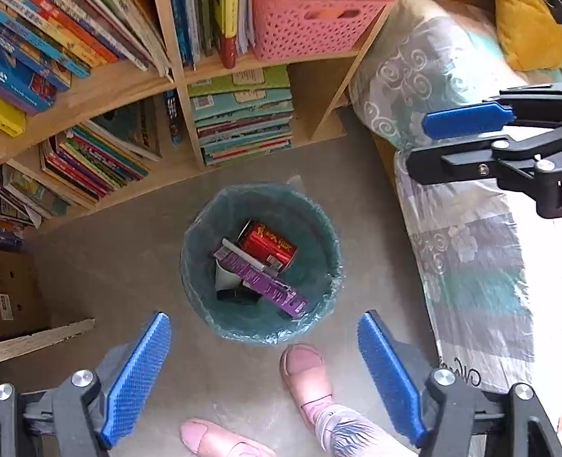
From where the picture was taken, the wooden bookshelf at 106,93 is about 34 centimetres away.
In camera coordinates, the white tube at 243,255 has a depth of 58 centimetres.
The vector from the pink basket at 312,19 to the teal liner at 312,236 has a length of 35 centimetres.
